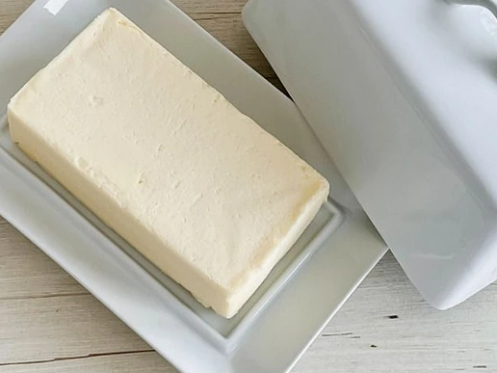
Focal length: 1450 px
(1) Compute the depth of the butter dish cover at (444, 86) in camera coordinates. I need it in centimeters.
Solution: 55.9 cm
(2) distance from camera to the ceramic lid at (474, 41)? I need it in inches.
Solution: 22.2 in
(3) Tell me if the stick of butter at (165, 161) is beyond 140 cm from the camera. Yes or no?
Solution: No
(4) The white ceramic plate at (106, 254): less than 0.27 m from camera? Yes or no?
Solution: No
